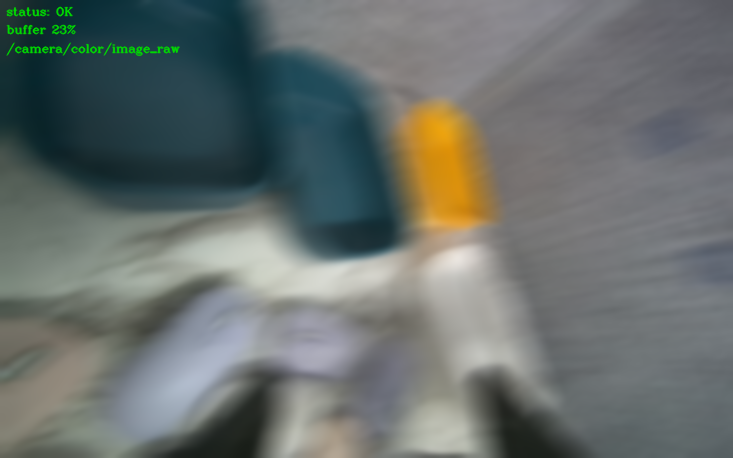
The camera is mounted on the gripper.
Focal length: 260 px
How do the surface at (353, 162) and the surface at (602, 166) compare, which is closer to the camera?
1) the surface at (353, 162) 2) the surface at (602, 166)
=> 1)
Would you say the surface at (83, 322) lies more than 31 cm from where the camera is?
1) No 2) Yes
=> 1)
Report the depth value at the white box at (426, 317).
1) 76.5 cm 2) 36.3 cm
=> 2)
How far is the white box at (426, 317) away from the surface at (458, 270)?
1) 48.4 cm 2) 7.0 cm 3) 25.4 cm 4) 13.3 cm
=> 4)
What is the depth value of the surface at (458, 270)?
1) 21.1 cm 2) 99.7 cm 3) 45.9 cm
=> 3)
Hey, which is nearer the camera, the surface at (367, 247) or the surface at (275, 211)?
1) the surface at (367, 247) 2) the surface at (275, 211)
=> 2)
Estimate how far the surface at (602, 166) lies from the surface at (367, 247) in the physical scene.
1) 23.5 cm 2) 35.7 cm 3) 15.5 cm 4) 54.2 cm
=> 4)
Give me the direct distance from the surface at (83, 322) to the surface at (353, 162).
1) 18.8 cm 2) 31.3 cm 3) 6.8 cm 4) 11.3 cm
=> 2)
